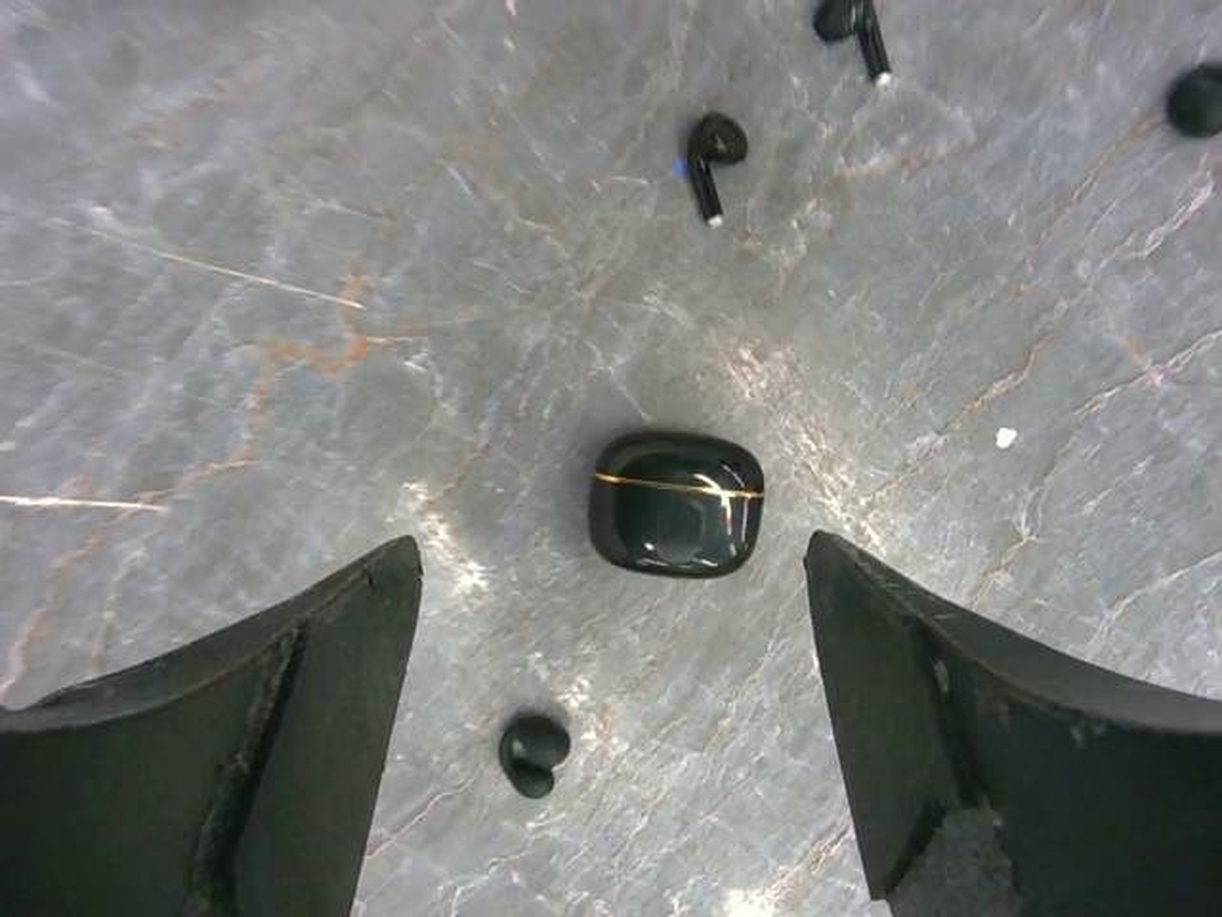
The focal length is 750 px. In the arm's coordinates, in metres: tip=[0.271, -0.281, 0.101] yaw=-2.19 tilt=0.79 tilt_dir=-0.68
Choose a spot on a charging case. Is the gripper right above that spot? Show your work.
Charging case: at (678, 501)
Going straight down, the gripper lands at: (601, 502)
Error right in the image ≈ 0.022 m
Error up in the image ≈ 0.001 m
Image right, in the arm's axes = (cos(yaw), sin(yaw)) = (cos(-2.19), sin(-2.19)) = (-0.580, -0.814)
Image up, in the arm's axes = (-sin(yaw), cos(yaw)) = (0.814, -0.580)
Move = error right × image right + error up × image up = 0.022 × (-0.580, -0.814) + 0.001 × (0.814, -0.580) = (-0.012, -0.018) m
Target = tip + move = (0.271, -0.281) + (-0.012, -0.018) = (0.259, -0.299) m
Length of the move = √((-0.012)² + (-0.018)²) = 0.022 m
Lined up (within 0.02 m)? 0.022 ≥ 0.02, so no
